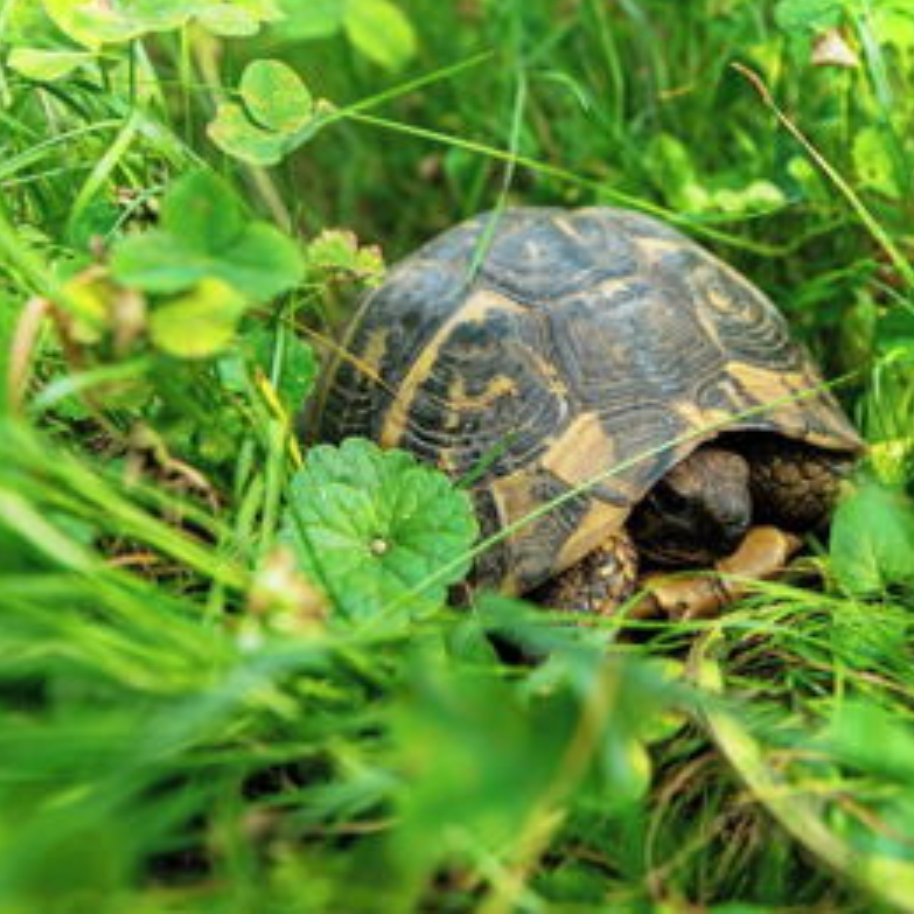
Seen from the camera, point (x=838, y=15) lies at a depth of 49.4 centimeters.
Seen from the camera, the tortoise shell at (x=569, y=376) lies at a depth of 48.7 centimeters.
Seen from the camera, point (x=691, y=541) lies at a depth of 49.3 centimeters.
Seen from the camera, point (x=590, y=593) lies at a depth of 47.7 centimeters.
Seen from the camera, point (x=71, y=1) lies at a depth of 43.2 centimeters.
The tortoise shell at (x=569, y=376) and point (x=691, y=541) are 5.7 centimeters apart.
